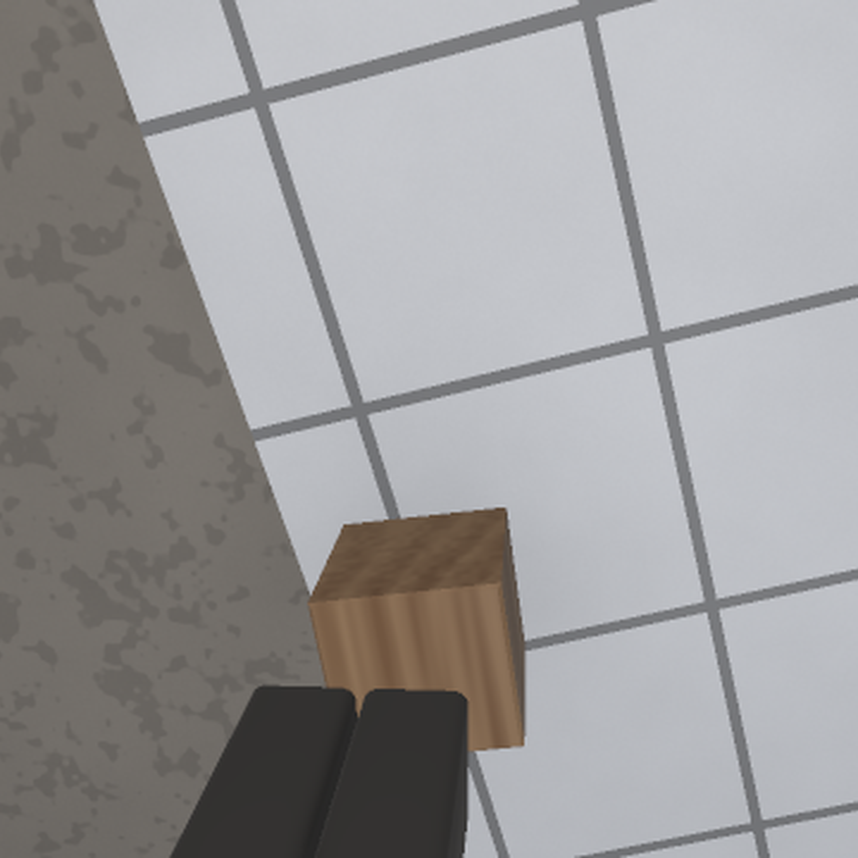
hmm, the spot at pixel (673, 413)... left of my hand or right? Right, that's it.
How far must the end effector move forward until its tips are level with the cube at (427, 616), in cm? About 4.7cm.
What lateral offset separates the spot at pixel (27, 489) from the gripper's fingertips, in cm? Approximately 8.4cm left.
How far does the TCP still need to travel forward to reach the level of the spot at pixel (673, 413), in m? Approximately 0.080m.
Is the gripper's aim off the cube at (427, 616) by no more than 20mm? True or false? True.
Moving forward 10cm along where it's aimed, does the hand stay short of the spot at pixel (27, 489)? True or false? False.
